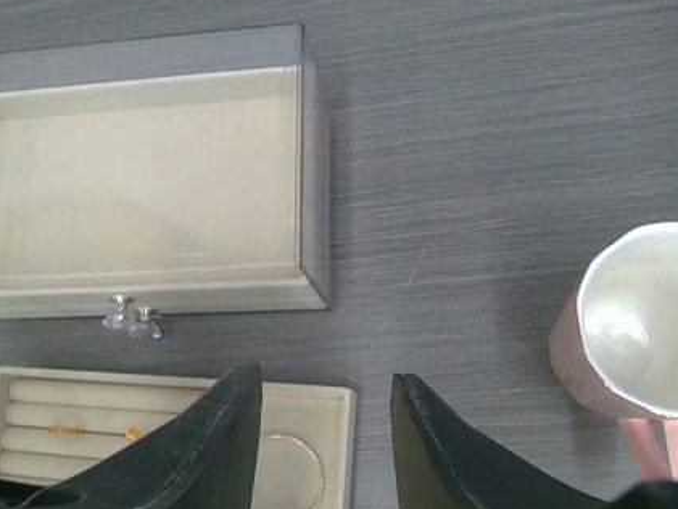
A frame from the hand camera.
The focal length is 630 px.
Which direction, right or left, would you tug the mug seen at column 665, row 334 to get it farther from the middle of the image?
right
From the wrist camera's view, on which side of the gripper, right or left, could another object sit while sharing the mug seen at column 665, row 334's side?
right
